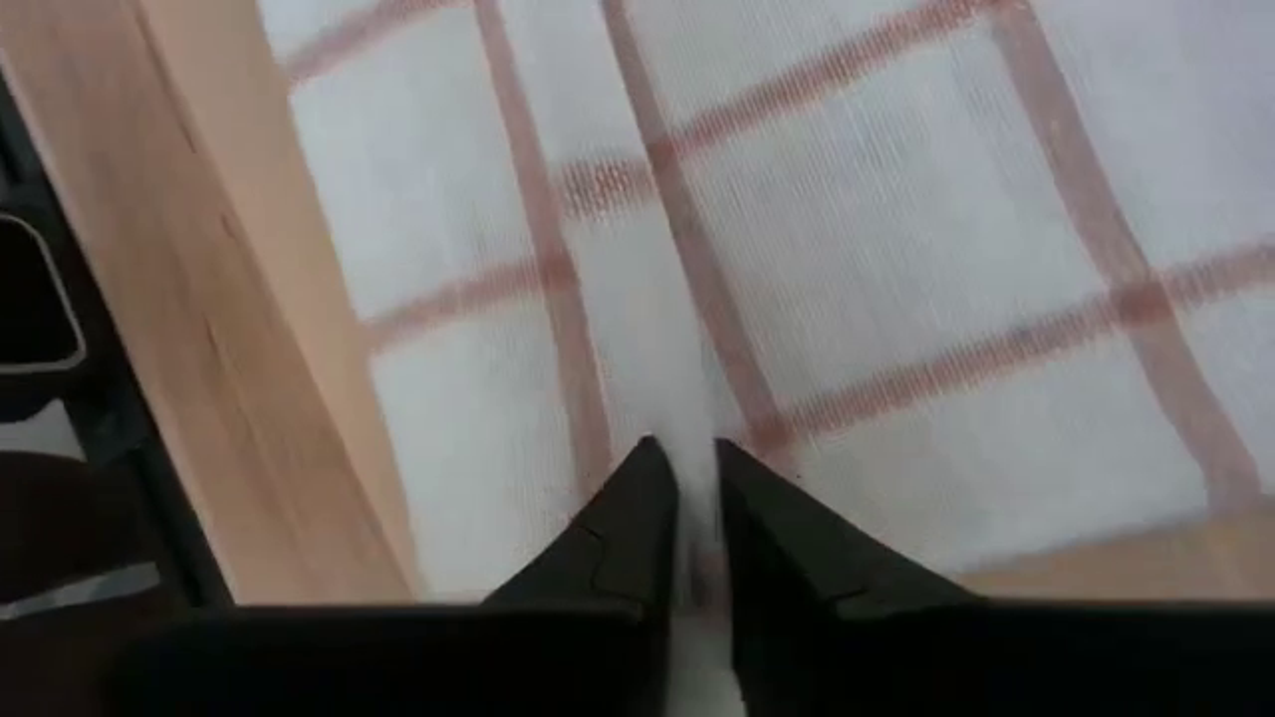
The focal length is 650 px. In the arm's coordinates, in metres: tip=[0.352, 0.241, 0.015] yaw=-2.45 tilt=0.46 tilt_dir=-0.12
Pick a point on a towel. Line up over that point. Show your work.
Towel: pixel (688, 423)
Spot straight below the gripper: (719, 451)
Gap right in the image ≈ -0.006 m
Gap up in the image ≈ 0.006 m
Image right, in the arm's axes = (cos(yaw), sin(yaw)) = (cos(-2.45), sin(-2.45)) = (-0.770, -0.638)
Image up, in the arm's axes = (-sin(yaw), cos(yaw)) = (0.638, -0.770)
Move = gap right * image right + gap up * image up = -0.006 * (-0.770, -0.638) + 0.006 * (0.638, -0.770) = (0.008, -0.001) m
New position = tip + move = (0.352, 0.241) + (0.008, -0.001) = (0.360, 0.240) m
Distance to move = sqrt(0.008^2 + (-0.001)^2) = 0.008 m
Already lined up (within 0.02 m)? 0.008 < 0.02, so yes
